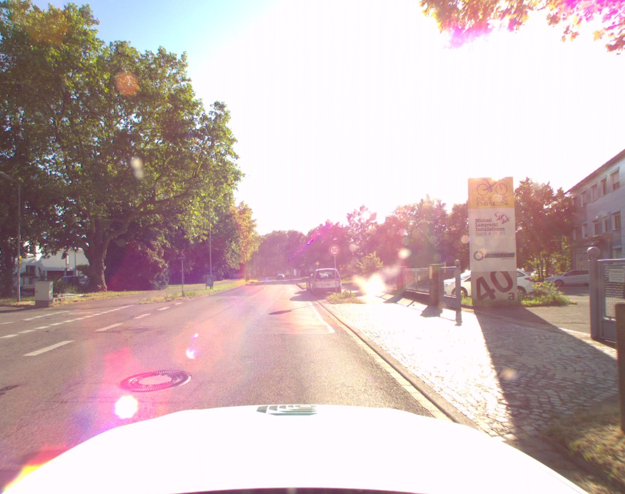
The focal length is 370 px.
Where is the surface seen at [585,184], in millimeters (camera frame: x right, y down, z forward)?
(28936, -6436, 42330)

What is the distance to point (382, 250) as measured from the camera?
5302 centimetres

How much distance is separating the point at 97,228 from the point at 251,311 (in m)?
20.7

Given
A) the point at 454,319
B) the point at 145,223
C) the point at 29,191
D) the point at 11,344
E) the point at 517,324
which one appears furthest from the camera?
the point at 145,223

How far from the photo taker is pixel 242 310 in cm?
1410

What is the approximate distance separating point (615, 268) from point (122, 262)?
36.2 metres

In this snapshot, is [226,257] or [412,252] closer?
[412,252]

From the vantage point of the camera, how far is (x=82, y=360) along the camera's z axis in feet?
19.5

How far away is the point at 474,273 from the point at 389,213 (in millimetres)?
41730

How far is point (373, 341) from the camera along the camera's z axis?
305 inches

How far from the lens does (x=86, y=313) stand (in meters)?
13.6

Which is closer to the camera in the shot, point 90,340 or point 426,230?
point 90,340

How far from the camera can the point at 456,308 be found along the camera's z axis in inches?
506

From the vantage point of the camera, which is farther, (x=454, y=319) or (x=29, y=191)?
(x=29, y=191)

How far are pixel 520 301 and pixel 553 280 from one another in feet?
10.5

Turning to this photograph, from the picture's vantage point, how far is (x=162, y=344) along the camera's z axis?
24.2 ft

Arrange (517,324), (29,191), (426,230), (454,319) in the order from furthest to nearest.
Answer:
(426,230)
(29,191)
(454,319)
(517,324)

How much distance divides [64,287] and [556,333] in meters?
30.2

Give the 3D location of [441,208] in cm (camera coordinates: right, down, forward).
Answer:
(1679, -490, 5063)

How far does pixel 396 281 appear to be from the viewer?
2126 centimetres

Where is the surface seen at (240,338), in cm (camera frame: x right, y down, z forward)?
(-164, 202, 794)

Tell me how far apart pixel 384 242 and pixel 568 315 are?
139 feet

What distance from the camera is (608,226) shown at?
3684 cm
